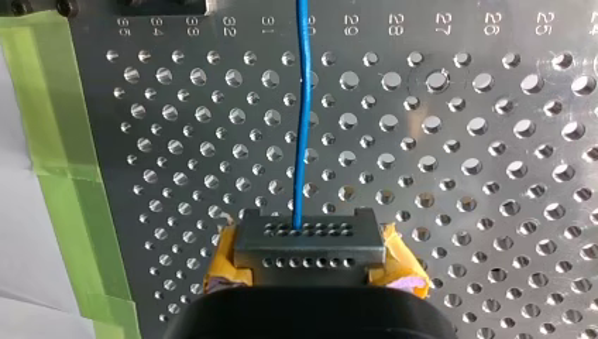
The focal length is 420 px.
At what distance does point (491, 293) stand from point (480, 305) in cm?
1.0

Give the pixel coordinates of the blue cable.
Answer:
[302,127]

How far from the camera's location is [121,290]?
305 mm

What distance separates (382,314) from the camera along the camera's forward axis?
7.7 cm

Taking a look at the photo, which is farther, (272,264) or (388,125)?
(388,125)

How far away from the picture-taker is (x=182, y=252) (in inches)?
10.87

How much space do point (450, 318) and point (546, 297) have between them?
5.1 cm

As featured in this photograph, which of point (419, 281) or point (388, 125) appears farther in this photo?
point (388, 125)

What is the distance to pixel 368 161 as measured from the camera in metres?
0.219

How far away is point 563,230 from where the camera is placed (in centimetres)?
20.8

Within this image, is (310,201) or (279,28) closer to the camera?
(279,28)

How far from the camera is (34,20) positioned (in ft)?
0.771

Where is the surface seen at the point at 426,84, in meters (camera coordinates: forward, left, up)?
(0.196, -0.058, 0.045)

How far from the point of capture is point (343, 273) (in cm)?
11.6

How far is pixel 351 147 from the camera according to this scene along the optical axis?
218 mm

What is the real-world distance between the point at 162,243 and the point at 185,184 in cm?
5.0

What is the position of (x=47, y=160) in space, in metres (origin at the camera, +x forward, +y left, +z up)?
(0.274, 0.163, 0.014)

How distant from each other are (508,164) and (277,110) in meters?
0.116
